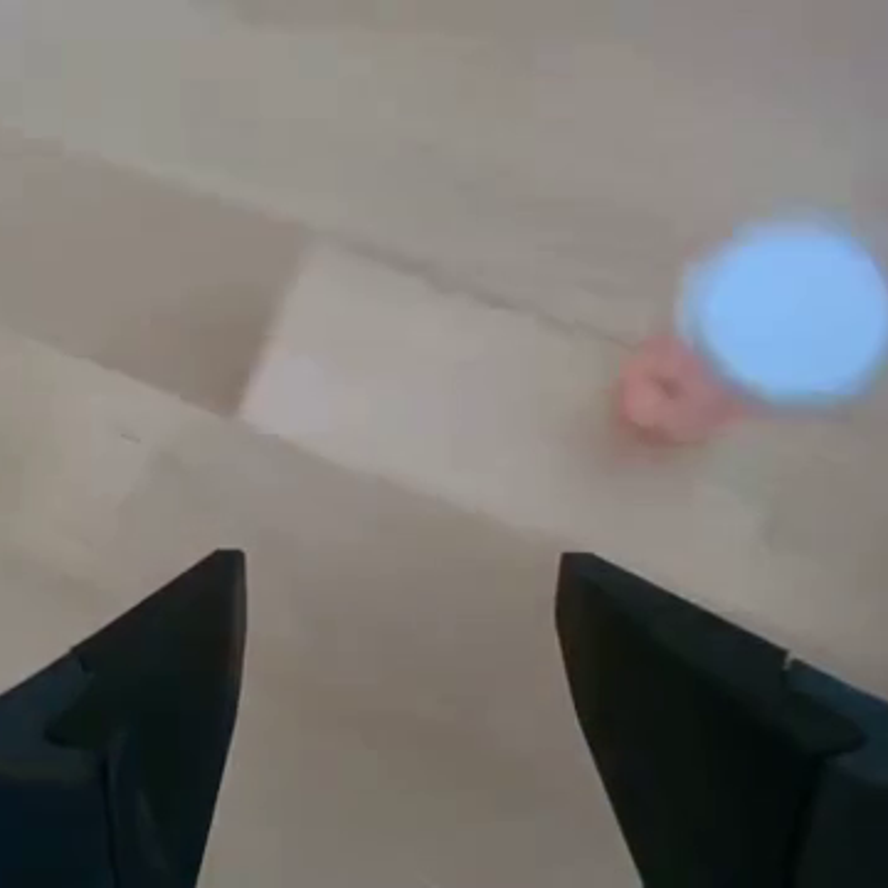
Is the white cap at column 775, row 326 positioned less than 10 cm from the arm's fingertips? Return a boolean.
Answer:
True
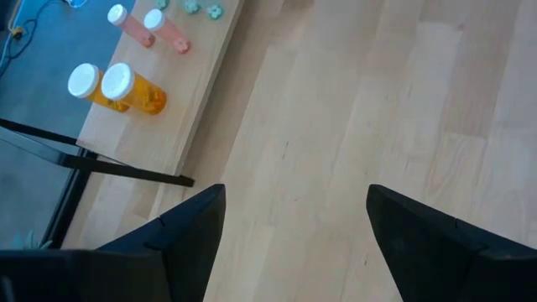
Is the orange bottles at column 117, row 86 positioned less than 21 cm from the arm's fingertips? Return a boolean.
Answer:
False
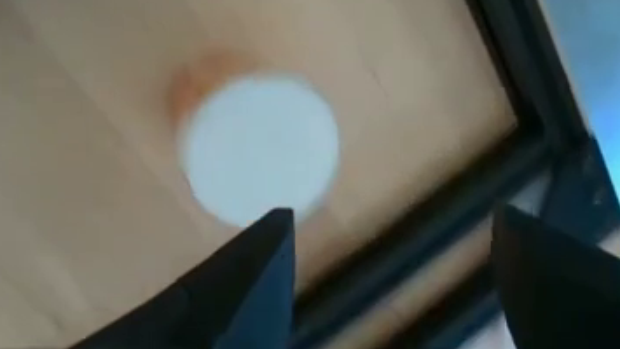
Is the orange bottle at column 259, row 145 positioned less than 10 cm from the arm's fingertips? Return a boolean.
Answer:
True
